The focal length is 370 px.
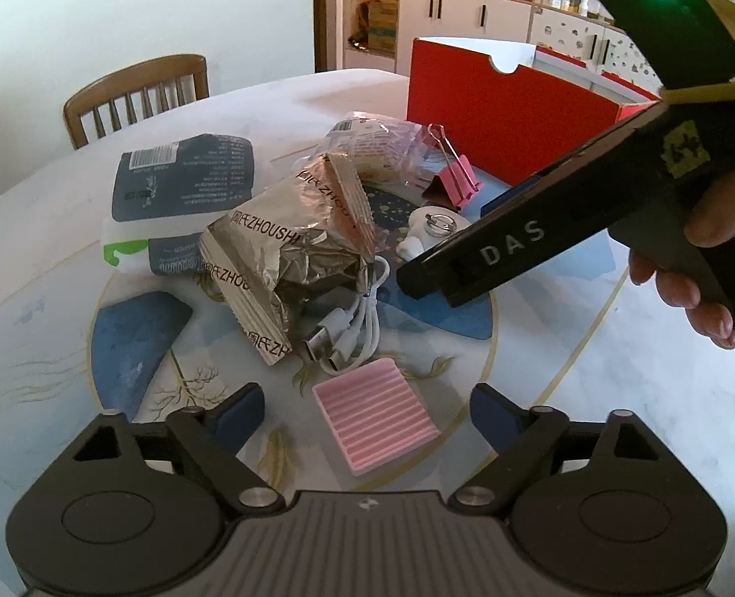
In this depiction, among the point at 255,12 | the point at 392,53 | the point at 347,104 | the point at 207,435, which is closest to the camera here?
the point at 207,435

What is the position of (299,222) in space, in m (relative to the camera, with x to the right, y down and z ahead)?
(-0.030, -0.034, 0.160)

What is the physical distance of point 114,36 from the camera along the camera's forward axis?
655 millimetres

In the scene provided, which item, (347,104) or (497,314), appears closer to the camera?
(497,314)

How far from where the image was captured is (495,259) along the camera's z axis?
122 millimetres

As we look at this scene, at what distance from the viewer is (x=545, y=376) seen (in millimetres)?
173

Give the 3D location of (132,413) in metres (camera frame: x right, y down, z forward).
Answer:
(-0.116, 0.057, 0.149)

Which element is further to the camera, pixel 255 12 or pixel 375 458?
pixel 255 12

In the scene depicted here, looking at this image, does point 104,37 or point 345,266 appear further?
point 104,37

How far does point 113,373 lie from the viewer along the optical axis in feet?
0.535

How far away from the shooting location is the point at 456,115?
30.8 centimetres

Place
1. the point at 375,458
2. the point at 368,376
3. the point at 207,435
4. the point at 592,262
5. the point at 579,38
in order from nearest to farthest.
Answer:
1. the point at 207,435
2. the point at 375,458
3. the point at 368,376
4. the point at 592,262
5. the point at 579,38

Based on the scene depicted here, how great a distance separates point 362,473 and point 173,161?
20.0cm

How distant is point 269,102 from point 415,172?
0.995 ft

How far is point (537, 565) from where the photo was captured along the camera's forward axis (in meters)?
0.040

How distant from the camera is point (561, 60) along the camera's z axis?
0.399m

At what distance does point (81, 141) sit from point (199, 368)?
3.551 feet

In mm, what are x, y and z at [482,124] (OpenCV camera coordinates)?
(103, -155, 293)

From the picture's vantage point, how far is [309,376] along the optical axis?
6.72 inches

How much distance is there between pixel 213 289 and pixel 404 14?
265.0 cm

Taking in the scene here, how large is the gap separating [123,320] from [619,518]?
0.240 m

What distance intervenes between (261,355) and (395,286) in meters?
0.085

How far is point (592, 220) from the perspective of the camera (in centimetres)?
9.5
